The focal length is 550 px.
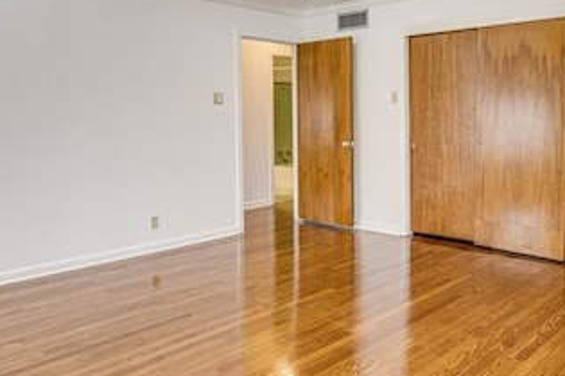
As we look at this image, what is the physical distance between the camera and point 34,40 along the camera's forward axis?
14.7 feet

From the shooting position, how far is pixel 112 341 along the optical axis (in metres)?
3.35

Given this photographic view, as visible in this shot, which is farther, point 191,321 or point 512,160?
point 512,160

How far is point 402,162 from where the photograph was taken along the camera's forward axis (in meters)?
5.48

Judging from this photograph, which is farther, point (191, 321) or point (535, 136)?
point (535, 136)

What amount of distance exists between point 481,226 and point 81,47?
3836mm

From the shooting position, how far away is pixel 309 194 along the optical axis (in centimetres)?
639

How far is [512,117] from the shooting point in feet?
15.0

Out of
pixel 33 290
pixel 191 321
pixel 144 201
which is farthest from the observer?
pixel 144 201

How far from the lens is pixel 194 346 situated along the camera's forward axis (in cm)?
320

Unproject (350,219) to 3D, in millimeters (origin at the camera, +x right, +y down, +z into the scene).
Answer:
(774, 333, 5988)

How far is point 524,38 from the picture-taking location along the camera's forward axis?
4.39 metres

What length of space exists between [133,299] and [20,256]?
114cm

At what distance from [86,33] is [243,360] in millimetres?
3136

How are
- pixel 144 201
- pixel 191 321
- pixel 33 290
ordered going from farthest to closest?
pixel 144 201, pixel 33 290, pixel 191 321

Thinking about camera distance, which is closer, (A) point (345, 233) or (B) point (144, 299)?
(B) point (144, 299)

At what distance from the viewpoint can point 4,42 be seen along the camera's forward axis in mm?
4333

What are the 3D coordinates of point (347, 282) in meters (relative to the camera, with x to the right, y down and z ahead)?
(0.51, 0.70, 4.17)

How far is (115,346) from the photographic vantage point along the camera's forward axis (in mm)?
3276

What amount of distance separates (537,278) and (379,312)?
1.42 meters

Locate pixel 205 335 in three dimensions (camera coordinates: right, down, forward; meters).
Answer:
(-0.42, 0.84, 3.33)

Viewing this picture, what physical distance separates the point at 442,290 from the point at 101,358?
2.21 m

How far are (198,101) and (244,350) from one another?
9.81ft
